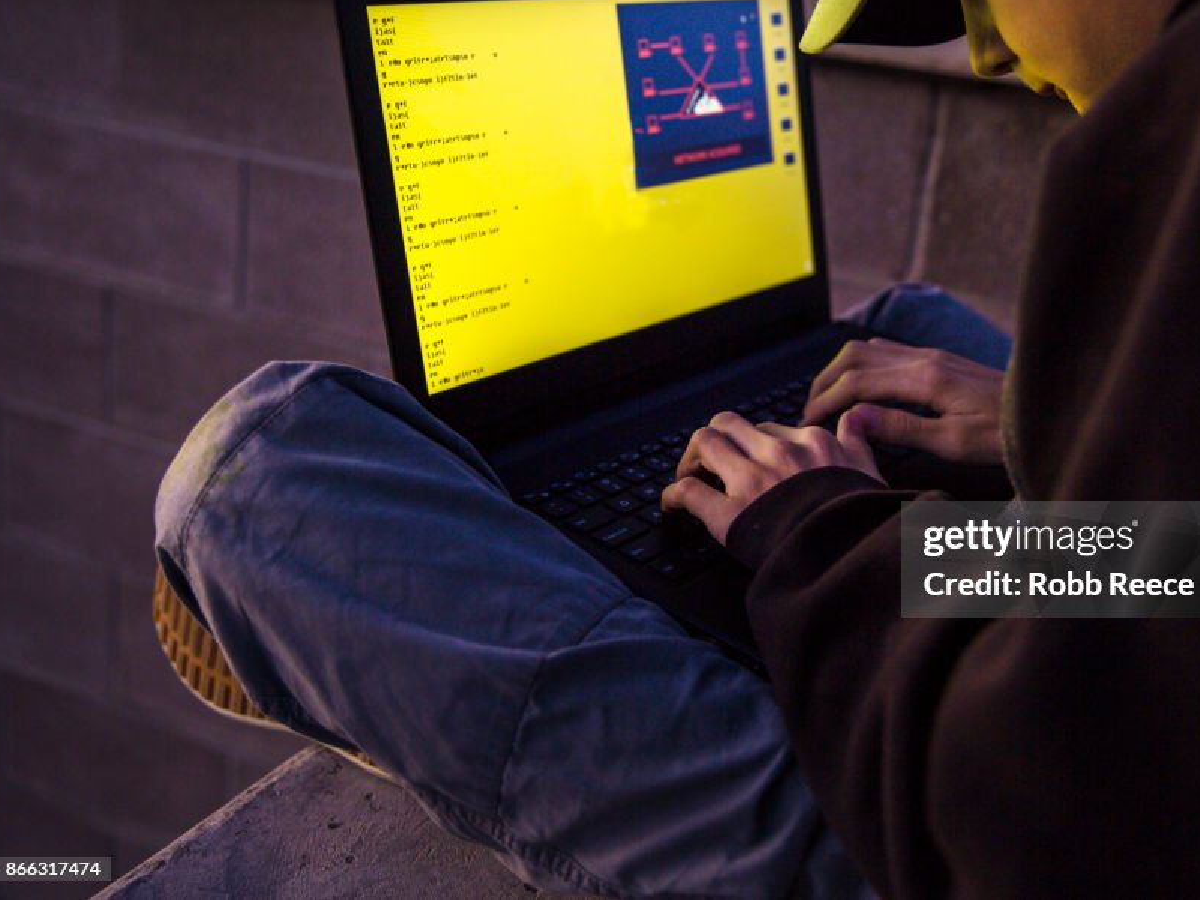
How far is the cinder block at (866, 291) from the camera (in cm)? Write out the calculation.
Endpoints: (831, 283), (895, 283)
Actual size ≈ 8.5 cm
Size in pixels = 895 − 831 = 64 px
Focal length ≈ 1240 px
Depth = focal length × actual size ÷ size in pixels = 1240 × 8.5 ÷ 64 = 164.7 cm
